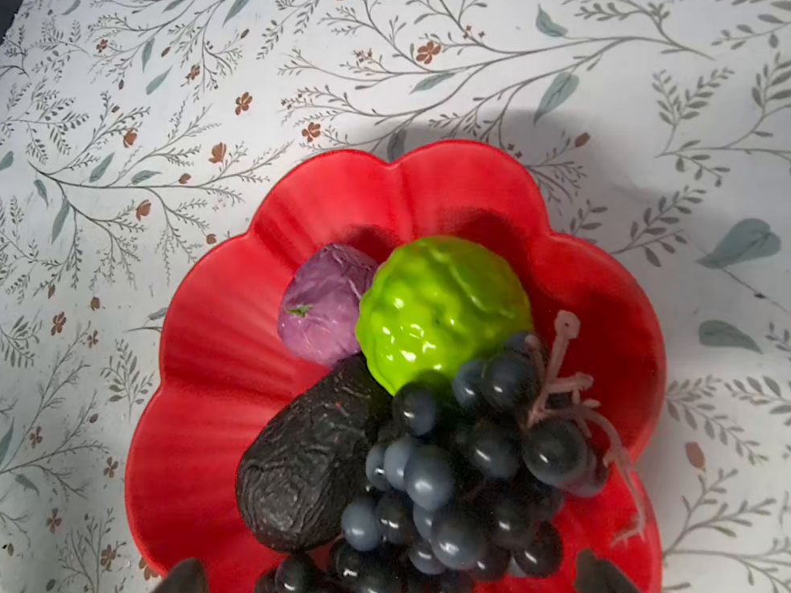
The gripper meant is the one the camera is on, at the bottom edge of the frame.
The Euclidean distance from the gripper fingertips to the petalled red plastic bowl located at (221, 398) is 8.7 in.
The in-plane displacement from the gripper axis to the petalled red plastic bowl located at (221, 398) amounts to 3.7 in left and 3.8 in down.
